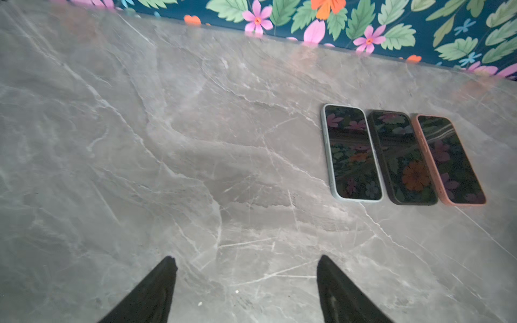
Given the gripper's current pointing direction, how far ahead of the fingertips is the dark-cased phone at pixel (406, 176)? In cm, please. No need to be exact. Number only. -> 17
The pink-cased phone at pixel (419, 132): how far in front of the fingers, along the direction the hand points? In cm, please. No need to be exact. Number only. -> 23
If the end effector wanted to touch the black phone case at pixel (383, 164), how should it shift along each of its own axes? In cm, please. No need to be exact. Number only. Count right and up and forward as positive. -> +21, -4, +18
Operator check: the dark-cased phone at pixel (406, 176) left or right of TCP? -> right
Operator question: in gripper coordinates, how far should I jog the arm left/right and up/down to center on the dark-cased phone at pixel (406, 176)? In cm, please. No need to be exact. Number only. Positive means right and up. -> +24, -5
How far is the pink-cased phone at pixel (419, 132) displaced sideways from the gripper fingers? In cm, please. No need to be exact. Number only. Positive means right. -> +29
